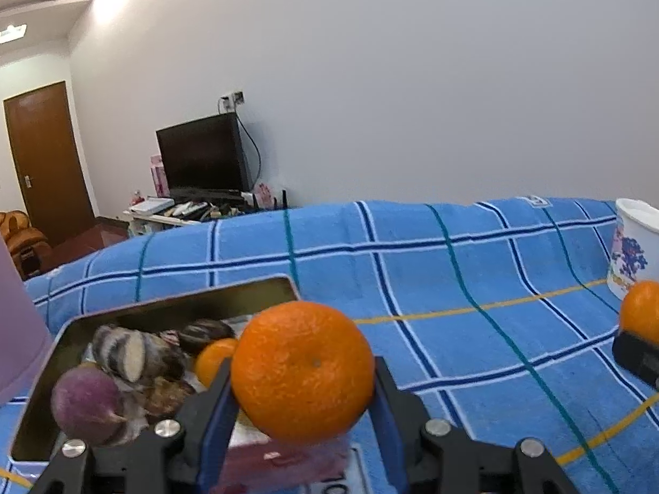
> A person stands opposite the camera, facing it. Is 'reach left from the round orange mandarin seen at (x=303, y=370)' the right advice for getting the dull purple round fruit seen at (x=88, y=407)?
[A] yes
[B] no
B
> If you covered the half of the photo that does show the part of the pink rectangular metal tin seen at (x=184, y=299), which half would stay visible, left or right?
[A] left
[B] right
B
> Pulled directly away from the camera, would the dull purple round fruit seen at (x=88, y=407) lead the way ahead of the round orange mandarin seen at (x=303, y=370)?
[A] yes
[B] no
A
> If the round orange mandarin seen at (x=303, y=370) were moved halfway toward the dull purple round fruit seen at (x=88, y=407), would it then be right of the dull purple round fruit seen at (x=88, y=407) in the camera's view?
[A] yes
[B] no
A
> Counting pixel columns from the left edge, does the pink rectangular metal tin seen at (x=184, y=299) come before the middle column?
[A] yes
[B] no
A
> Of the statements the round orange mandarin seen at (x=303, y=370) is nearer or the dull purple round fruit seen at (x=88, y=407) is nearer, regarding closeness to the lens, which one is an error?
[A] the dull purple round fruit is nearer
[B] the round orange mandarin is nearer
A
